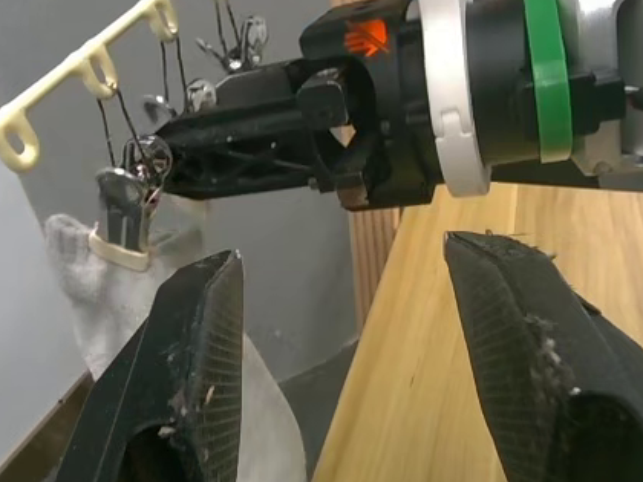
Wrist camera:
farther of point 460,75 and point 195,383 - Point 460,75.
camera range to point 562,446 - 6.8cm.
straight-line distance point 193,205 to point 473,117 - 9.4cm.
